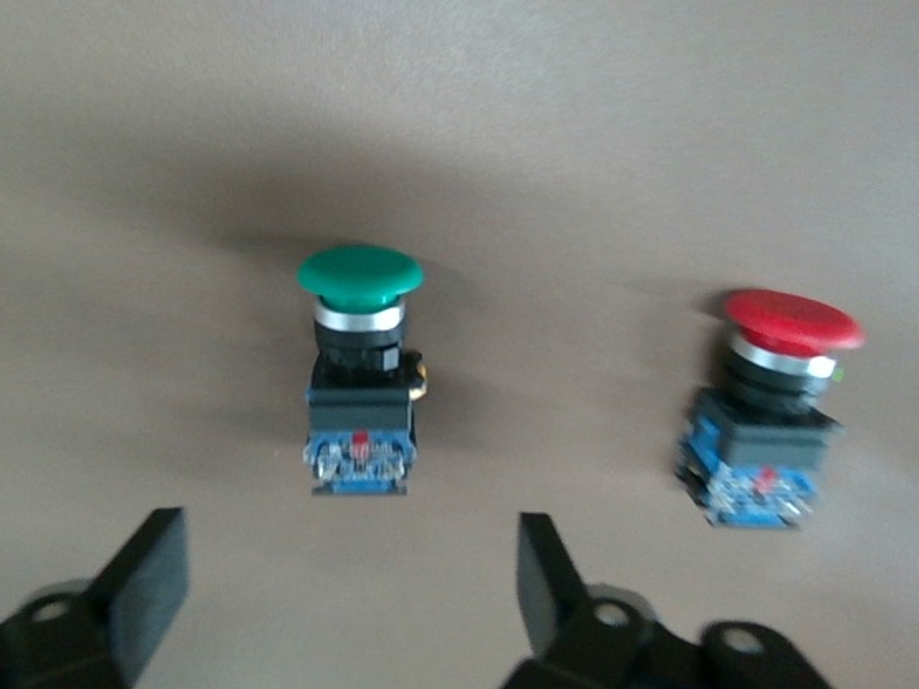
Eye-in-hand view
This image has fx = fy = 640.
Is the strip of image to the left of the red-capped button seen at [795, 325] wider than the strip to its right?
Yes
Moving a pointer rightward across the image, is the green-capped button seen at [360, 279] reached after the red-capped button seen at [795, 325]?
No
